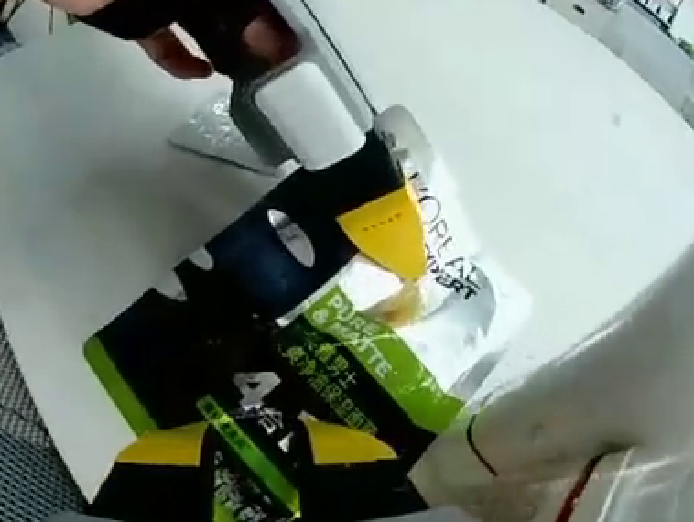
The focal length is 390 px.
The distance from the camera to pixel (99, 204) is 154 millimeters.
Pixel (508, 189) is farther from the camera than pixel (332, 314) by 81 millimeters.
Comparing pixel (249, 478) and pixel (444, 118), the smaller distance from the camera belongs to pixel (249, 478).
